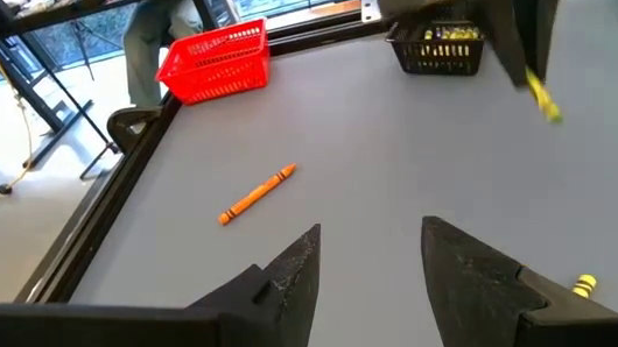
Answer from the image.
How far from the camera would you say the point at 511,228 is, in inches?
10.5
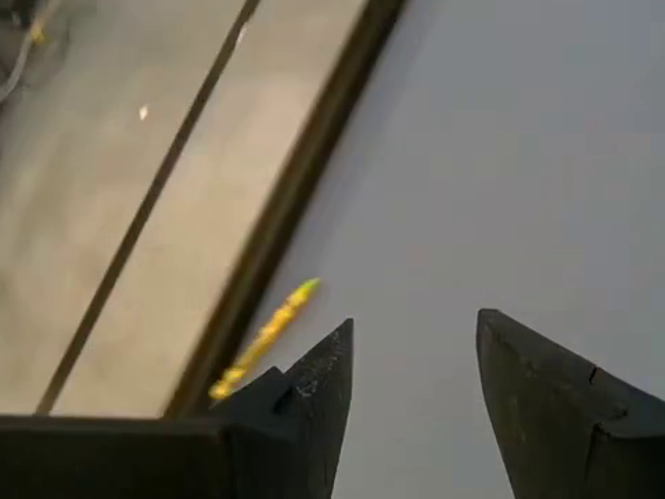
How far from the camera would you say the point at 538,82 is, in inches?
9.9
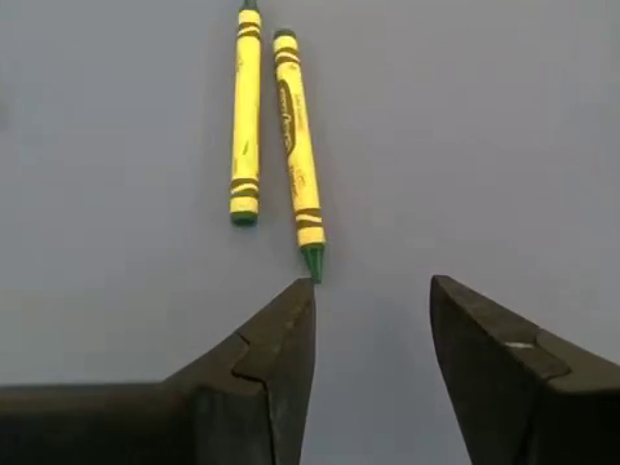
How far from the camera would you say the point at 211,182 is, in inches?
5.6
